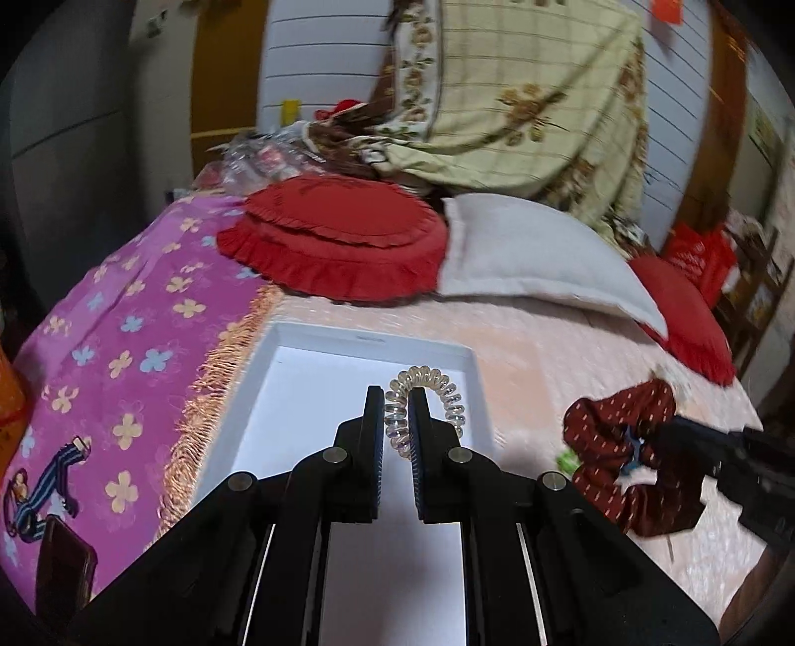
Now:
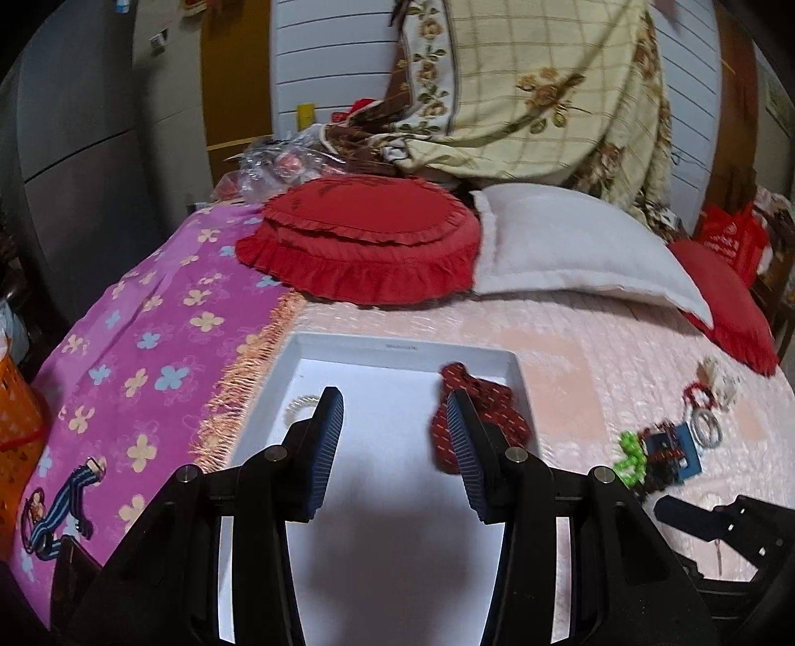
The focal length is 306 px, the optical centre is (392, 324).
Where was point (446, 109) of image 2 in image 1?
[427, 116]
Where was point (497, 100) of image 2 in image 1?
[477, 111]
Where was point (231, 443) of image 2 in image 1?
[214, 421]
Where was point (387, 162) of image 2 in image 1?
[365, 164]
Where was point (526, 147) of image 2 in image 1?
[501, 158]
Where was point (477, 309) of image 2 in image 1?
[440, 309]
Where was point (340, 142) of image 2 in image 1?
[321, 141]
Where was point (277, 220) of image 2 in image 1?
[259, 216]
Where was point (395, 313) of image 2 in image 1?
[365, 309]
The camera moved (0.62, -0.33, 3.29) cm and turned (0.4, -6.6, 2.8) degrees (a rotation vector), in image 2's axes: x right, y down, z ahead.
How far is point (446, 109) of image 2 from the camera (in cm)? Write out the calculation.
Match in image 1: (427, 116)
Lens distortion: too large to triangulate
Estimated depth ≈ 72.4 cm
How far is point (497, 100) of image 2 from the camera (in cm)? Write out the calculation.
Match in image 1: (477, 111)
Lens distortion: too large to triangulate
Estimated depth ≈ 65.4 cm
